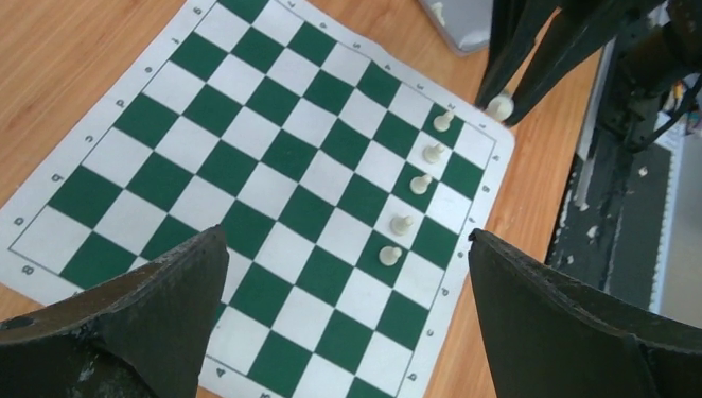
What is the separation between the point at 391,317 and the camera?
0.376m

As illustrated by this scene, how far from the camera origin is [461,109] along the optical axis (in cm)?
45.8

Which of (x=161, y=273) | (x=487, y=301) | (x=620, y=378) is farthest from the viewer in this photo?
(x=487, y=301)

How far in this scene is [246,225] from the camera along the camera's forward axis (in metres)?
0.363

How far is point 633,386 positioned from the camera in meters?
0.064

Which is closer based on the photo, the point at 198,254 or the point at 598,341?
the point at 598,341

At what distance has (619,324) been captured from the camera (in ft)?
0.256

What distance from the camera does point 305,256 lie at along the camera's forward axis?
0.370 meters

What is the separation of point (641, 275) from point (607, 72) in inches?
9.36

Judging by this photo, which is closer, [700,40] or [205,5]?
[205,5]

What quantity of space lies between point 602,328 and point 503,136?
415 mm

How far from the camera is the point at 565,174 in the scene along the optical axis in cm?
47.5

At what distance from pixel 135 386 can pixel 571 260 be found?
1.447ft

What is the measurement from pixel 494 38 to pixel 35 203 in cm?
32.9

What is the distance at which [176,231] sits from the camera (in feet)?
1.136

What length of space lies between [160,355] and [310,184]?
0.966 ft

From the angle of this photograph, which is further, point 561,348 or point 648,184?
point 648,184

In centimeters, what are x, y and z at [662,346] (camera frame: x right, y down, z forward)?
(4.2, 2.0, 6.2)

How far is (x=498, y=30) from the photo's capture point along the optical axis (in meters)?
0.265

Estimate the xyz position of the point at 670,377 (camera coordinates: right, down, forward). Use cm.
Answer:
(4.0, 2.2, 5.7)

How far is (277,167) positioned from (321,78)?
99 millimetres

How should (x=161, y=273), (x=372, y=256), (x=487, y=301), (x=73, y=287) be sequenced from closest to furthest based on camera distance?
(x=161, y=273) → (x=487, y=301) → (x=73, y=287) → (x=372, y=256)

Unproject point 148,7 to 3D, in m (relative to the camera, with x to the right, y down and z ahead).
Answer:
(-0.176, -0.166, 0.393)
